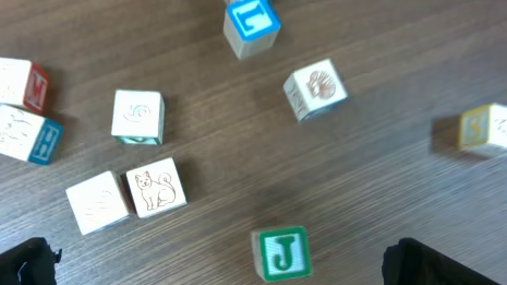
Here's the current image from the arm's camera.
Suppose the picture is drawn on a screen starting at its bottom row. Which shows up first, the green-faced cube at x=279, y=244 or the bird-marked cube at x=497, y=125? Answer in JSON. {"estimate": "the green-faced cube"}
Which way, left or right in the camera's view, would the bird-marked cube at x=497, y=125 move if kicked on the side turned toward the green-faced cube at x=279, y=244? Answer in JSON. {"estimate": "right"}
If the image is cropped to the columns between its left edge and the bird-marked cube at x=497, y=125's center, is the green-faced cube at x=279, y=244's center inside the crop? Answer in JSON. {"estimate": "yes"}
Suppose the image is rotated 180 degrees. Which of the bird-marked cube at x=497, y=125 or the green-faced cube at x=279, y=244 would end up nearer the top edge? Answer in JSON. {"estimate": "the green-faced cube"}
